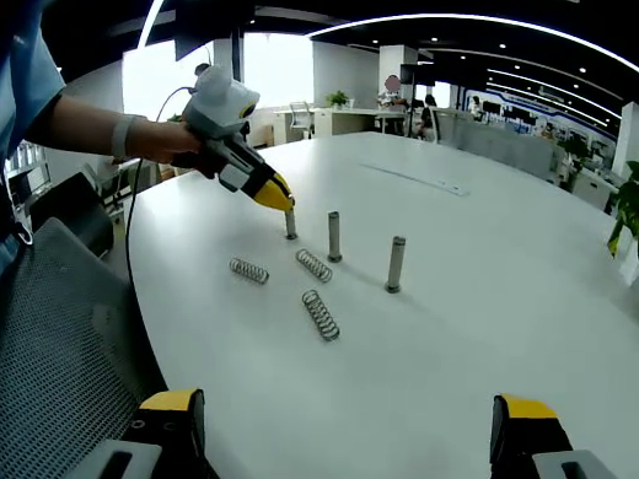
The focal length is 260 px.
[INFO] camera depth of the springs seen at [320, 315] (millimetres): 218
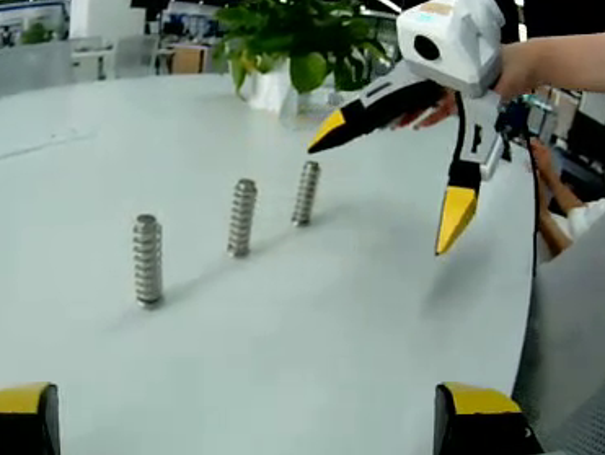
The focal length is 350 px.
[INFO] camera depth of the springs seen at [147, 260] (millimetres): 171
